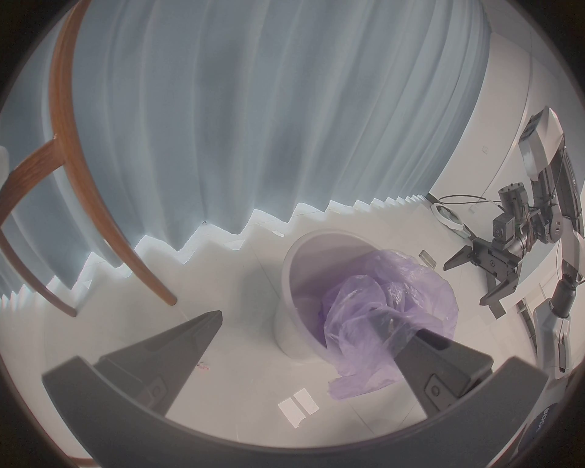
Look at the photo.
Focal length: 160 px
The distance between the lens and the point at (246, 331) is 341 mm.
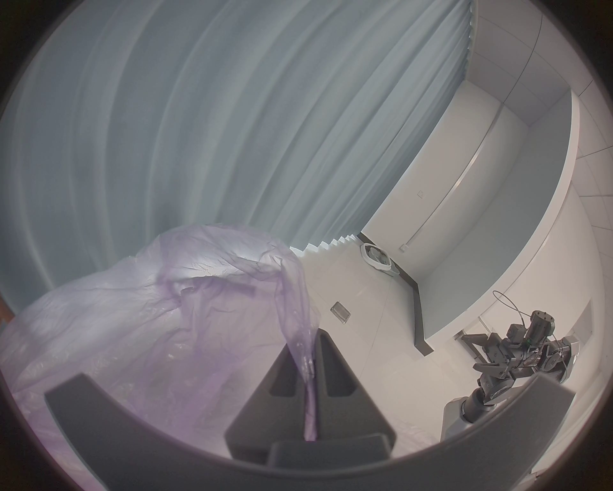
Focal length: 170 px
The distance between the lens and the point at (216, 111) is 234 mm.
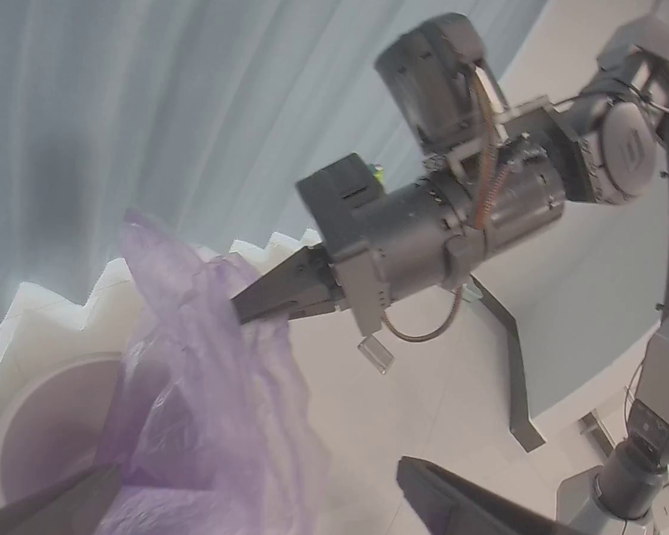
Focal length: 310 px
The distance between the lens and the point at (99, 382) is 251 mm.
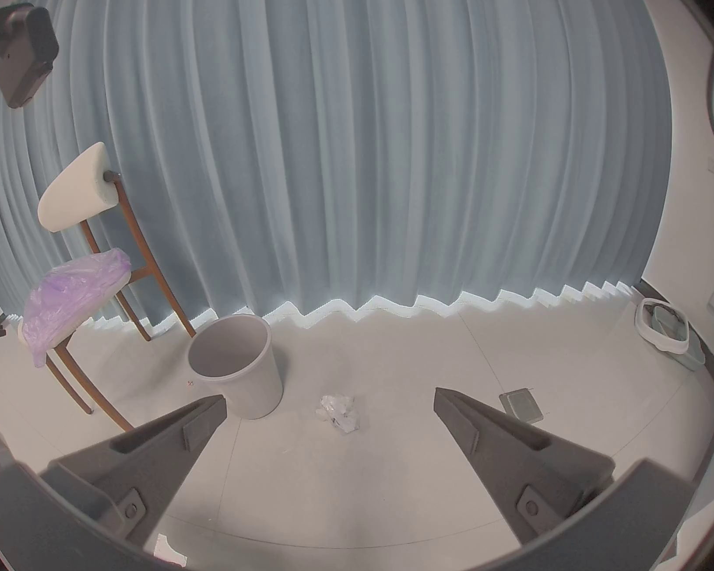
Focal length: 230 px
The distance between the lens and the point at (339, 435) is 533 mm.
